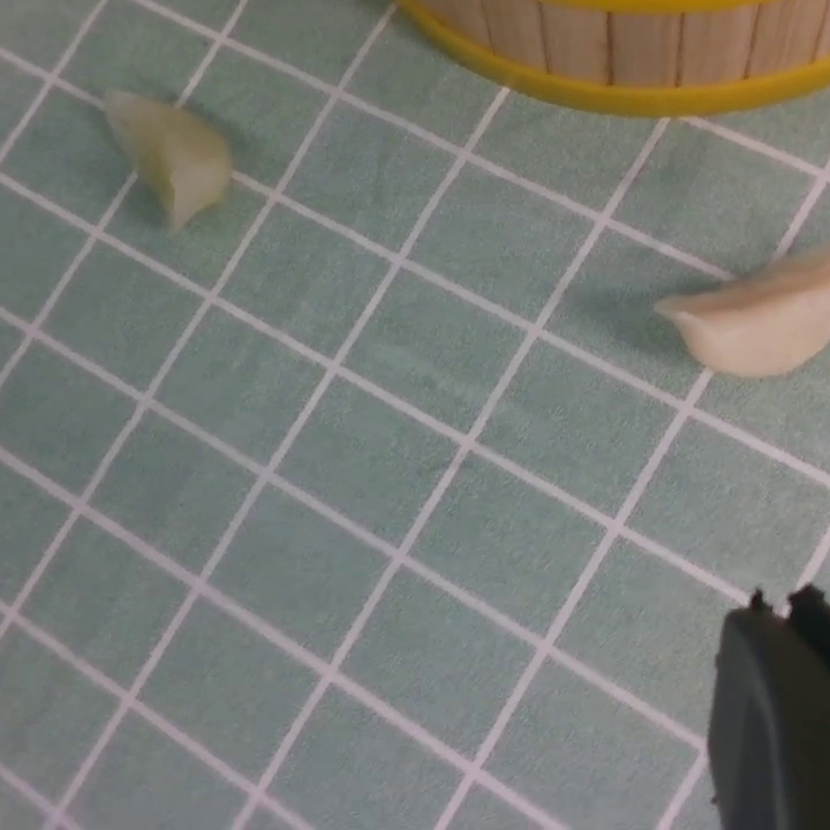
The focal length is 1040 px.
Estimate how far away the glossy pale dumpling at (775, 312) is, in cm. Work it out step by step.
Physical size ≈ 2.8 cm
Edges: (762, 272), (794, 368)
Size in pixels = √((794 − 762)² + (368 − 272)²) = 101 px
Distance = focal length × physical size / size in pixels = 1040 × 2.8 / 101 = 28.8 cm
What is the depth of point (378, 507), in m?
0.31
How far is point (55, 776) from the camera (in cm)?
31.5
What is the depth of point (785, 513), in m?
0.28
